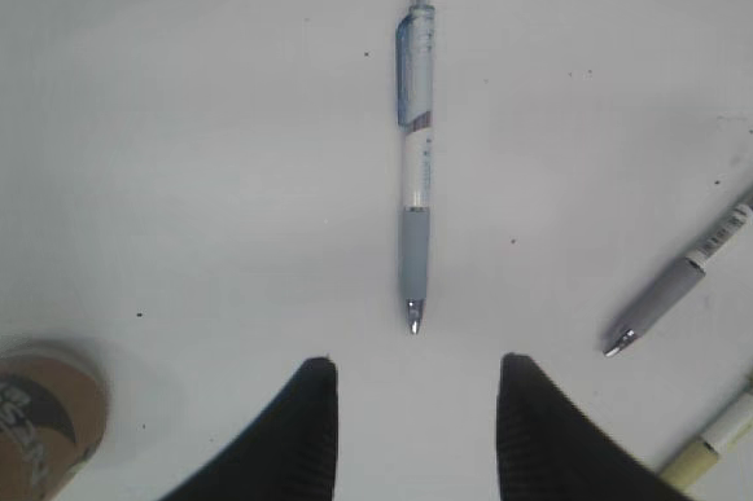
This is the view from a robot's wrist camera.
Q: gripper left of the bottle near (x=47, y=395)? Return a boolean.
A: False
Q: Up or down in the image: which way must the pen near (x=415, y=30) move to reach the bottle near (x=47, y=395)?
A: Down.
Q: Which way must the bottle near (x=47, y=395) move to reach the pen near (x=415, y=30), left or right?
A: Right.
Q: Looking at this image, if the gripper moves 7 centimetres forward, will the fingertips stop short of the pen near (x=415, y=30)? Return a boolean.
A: True
